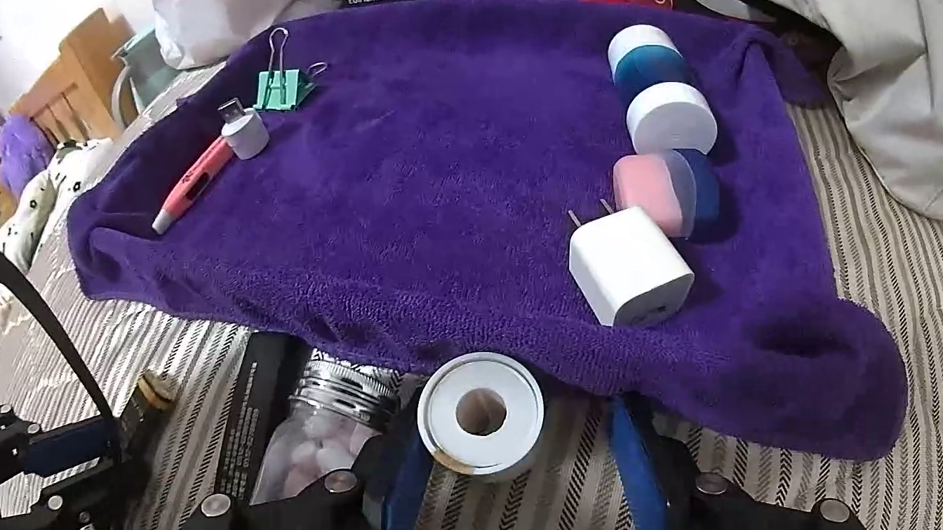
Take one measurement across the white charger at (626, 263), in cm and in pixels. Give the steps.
Real span ≈ 3.6 cm
Endpoints: (599, 217), (659, 320)
Span in pixels = √((659 - 599)² + (320 - 217)²) = 119 px
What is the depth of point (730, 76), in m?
0.19
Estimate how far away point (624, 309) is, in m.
0.11
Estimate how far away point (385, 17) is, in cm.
22.7
